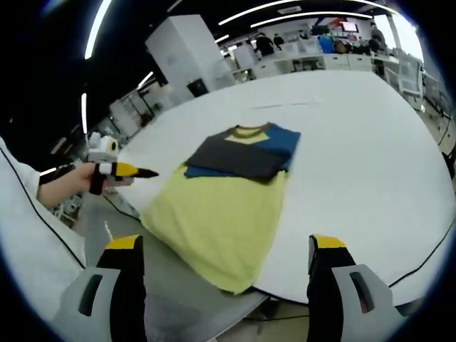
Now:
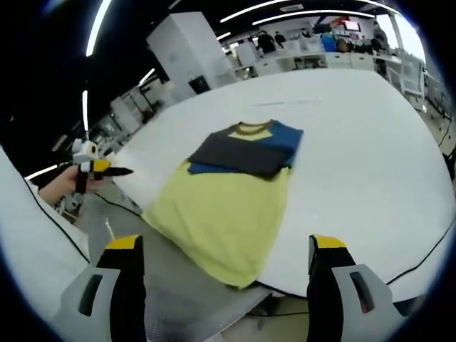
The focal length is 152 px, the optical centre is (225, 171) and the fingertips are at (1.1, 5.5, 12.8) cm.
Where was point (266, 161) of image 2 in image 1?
[263, 165]
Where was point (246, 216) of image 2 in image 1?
[242, 220]
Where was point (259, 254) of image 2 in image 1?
[256, 258]
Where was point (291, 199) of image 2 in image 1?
[288, 203]
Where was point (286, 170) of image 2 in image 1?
[283, 173]
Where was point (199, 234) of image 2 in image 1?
[194, 238]
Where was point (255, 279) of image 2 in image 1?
[250, 284]
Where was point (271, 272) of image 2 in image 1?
[268, 276]
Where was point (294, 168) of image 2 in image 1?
[291, 172]
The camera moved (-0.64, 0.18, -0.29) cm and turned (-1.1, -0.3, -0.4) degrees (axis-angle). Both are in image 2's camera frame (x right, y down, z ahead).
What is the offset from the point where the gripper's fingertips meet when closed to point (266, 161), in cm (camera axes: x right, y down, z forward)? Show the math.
Same point in image 1: (263, 165)
Lens distortion: small
With the camera's turn undone = (263, 165) rotated by (1.1, 0.3, 0.4) degrees = (264, 162)
Parallax in x = 264 - 266 = -2 px, too small to triangulate
Depth ~ 32.7 cm
Right of the camera ~ 9.2 cm
Down from the camera ~ -2.2 cm
Offset = (right, down, depth) - fingertips = (9.2, -2.2, 32.7) - (1.1, 5.5, 12.8) = (8.1, -7.7, 19.9) cm
If I closed now, would that point be between the fingertips? no
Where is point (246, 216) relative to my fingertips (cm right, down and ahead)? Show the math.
Same point in image 1: (242, 220)
Lens distortion: small
With the camera's turn undone = (242, 220) rotated by (1.1, 0.3, 0.4) degrees = (242, 217)
Parallax in x = 242 - 246 = -4 px, too small to triangulate
Depth ~ 26.2 cm
Right of the camera ~ 3.7 cm
Down from the camera ~ 8.1 cm
Offset = (right, down, depth) - fingertips = (3.7, 8.1, 26.2) - (1.1, 5.5, 12.8) = (2.6, 2.6, 13.4) cm
If I closed now, would that point be between the fingertips? no
